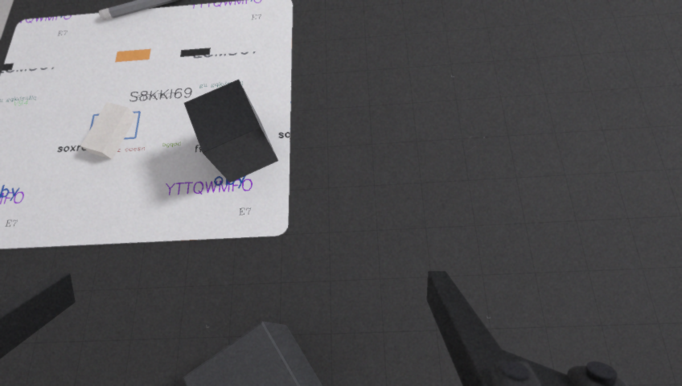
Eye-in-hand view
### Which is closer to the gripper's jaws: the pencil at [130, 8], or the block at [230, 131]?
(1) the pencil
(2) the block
2

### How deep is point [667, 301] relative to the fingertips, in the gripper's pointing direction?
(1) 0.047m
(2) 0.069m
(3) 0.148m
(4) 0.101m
3

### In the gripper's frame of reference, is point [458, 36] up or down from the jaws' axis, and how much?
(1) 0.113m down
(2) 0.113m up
2

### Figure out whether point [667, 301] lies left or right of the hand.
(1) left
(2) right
2

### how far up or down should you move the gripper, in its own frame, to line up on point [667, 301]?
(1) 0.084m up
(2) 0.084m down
2

